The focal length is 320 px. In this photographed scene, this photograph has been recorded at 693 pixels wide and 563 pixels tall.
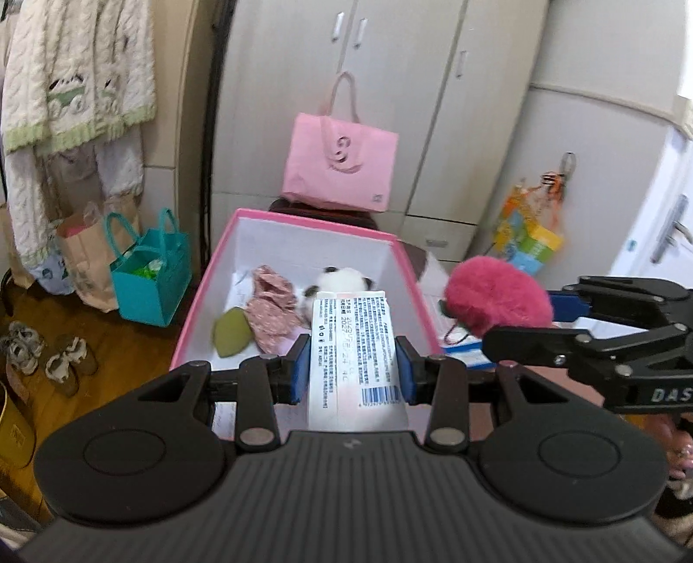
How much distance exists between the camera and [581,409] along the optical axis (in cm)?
5.9

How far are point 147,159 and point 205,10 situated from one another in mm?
545

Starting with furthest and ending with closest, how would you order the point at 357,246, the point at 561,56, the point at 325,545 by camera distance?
the point at 561,56, the point at 357,246, the point at 325,545

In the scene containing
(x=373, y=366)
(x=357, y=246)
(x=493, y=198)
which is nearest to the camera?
(x=373, y=366)

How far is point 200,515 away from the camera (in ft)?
0.128

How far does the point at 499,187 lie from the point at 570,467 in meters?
1.219

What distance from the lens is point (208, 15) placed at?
0.731m

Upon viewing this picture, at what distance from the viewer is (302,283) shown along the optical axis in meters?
0.416

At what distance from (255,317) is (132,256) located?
77.0cm

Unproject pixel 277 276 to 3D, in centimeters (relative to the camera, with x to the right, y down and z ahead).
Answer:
(-7.3, -0.5, 33.5)

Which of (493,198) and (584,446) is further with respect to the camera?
(493,198)

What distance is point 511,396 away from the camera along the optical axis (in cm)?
7.2

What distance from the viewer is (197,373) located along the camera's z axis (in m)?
0.087

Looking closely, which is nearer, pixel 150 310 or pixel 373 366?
pixel 373 366

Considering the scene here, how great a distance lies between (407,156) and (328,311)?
940 mm

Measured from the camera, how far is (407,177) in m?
1.023

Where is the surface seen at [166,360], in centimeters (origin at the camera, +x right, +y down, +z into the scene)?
(-59.7, 26.7, 93.7)

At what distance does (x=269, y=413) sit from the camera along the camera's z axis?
72 millimetres

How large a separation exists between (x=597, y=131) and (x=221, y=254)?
944 millimetres

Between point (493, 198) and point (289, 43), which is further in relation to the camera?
point (493, 198)

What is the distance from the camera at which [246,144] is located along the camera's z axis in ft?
2.846

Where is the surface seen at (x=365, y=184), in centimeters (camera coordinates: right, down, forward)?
(5.3, -27.1, 88.4)

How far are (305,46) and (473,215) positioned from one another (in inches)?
33.21
